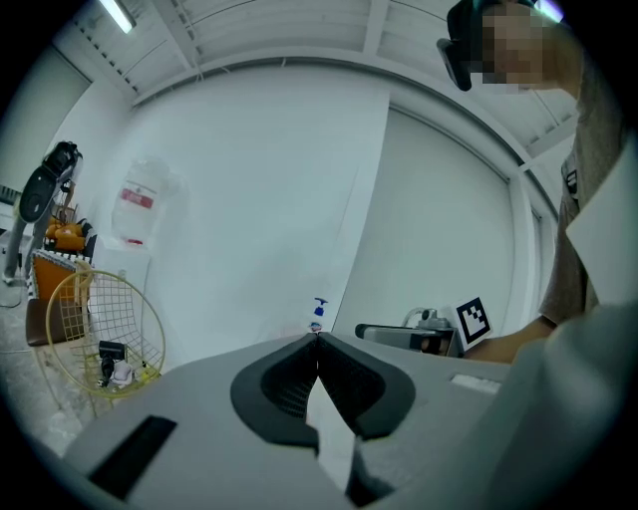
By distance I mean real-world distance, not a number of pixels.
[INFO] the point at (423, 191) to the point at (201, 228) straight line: 131.2 cm.
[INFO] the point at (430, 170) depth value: 84.2 cm.
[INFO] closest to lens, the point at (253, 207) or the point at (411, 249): The point at (253, 207).
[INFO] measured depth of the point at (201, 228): 64.0 cm.
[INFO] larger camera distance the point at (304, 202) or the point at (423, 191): The point at (423, 191).
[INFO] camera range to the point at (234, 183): 66.5 cm.
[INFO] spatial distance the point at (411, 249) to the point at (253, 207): 86.0 cm.
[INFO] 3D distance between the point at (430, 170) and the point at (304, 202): 95.5 cm.
